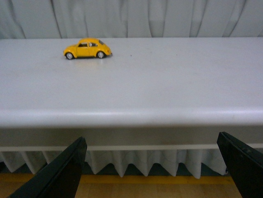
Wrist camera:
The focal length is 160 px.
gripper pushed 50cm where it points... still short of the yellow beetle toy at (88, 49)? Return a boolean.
False
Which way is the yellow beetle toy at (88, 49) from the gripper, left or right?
Left.
